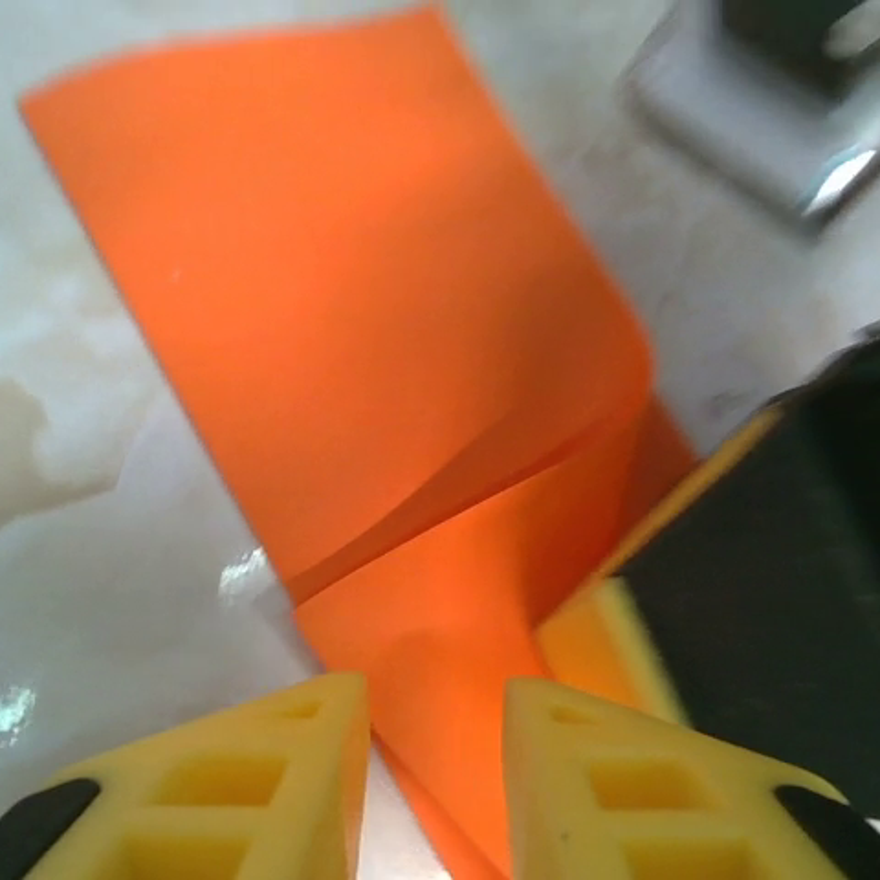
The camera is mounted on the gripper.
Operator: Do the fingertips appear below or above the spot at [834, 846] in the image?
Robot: above
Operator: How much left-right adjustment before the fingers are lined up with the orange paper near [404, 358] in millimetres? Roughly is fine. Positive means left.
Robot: 7
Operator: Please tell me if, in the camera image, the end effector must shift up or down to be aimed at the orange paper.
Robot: up
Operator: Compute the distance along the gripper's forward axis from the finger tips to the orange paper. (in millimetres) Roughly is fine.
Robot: 67
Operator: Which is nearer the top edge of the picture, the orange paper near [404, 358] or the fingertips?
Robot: the orange paper near [404, 358]
